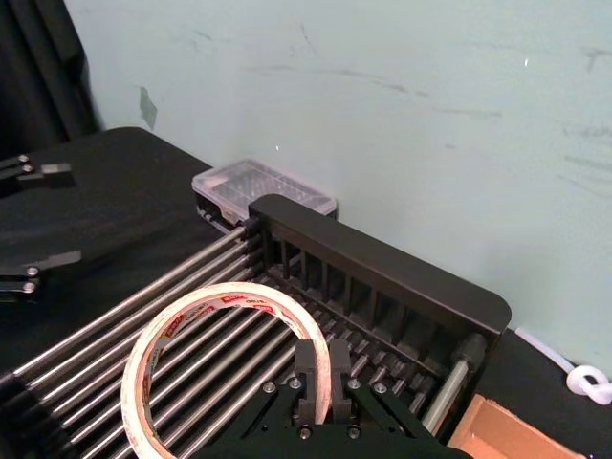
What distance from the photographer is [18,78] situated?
77.5 centimetres

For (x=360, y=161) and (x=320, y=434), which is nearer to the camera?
(x=320, y=434)

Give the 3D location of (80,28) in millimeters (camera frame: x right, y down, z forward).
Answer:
(-450, -409, 737)

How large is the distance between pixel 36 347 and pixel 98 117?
769 millimetres

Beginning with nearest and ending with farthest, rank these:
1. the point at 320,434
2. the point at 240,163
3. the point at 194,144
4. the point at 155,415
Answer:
1. the point at 320,434
2. the point at 155,415
3. the point at 240,163
4. the point at 194,144

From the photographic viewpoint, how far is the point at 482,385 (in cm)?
28.3

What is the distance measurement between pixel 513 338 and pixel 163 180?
0.488 m

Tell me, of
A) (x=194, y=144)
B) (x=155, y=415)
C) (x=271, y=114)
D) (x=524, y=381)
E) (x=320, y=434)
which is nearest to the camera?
(x=320, y=434)

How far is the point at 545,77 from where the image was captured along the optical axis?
0.725 feet

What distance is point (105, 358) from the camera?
0.259m

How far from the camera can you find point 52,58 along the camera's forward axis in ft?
2.593

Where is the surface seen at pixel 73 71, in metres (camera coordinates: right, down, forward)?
(-0.529, -0.369, 0.838)

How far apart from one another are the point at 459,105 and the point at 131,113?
675mm

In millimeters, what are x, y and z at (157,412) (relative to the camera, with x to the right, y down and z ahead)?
(-105, 124, 260)

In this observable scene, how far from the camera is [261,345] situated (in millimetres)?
313

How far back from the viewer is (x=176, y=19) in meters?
0.484

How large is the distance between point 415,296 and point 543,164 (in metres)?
0.121

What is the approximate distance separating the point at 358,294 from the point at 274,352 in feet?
0.270

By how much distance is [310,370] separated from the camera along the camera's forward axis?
157 mm

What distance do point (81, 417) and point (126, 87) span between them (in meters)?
0.633

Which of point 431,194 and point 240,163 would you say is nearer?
point 431,194

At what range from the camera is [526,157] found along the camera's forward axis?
0.250 metres

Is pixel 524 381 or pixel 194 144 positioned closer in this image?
pixel 524 381
